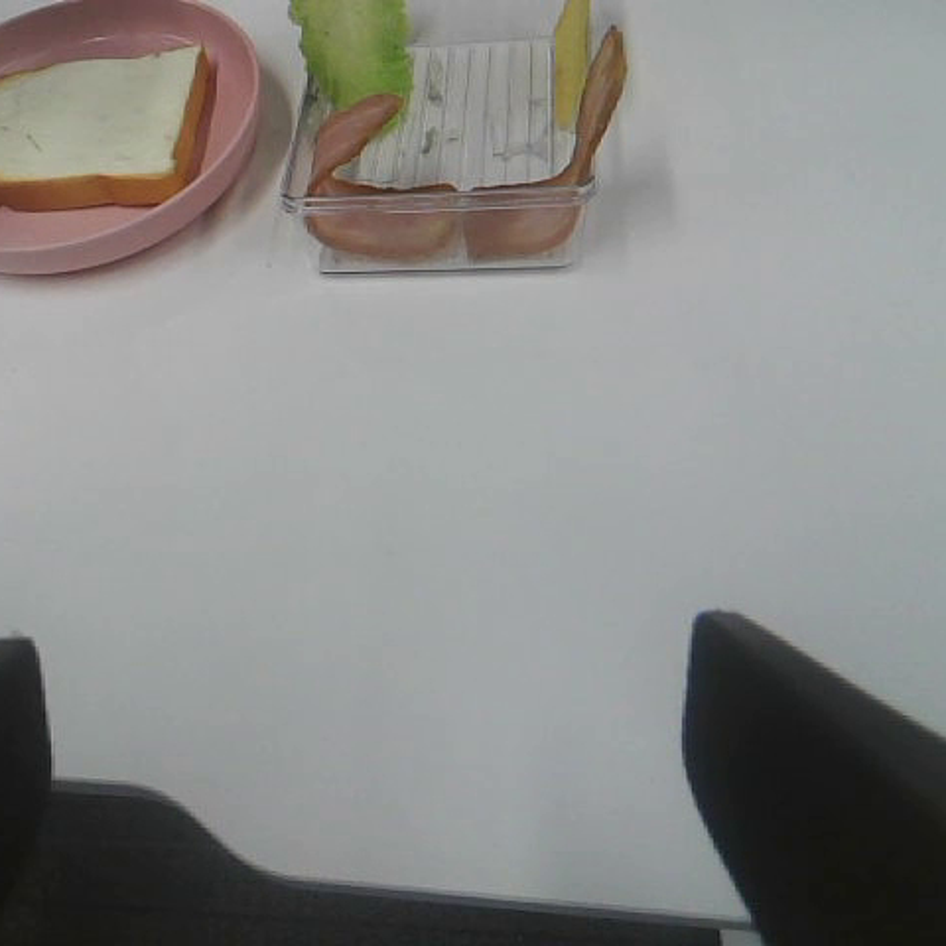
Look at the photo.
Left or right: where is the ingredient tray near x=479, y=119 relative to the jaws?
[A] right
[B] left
A

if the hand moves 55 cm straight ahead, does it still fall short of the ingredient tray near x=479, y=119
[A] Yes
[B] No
B

